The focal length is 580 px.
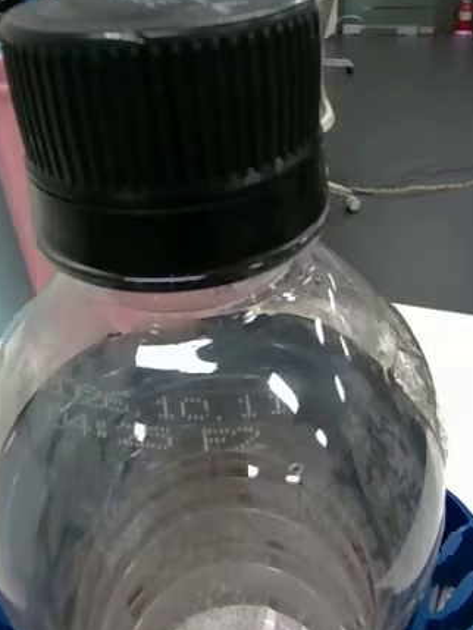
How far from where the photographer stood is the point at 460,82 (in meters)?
4.304

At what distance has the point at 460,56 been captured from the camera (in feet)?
16.659

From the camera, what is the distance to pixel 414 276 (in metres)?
2.110

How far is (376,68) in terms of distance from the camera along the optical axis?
488.2 centimetres

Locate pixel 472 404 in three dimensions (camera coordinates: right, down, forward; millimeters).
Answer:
(161, 61, 401)

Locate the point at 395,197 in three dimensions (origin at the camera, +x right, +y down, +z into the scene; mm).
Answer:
(744, -552, 2687)

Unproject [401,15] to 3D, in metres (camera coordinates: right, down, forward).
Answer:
(1.749, -3.171, 5.912)

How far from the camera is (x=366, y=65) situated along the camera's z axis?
4957 millimetres

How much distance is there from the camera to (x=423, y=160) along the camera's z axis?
9.967 ft

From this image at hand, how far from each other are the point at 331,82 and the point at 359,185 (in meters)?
2.122

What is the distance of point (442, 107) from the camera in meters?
3.824

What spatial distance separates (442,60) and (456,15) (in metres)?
1.119

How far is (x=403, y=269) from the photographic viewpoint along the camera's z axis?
7.093 ft

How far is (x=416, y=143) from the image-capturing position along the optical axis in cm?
328.1
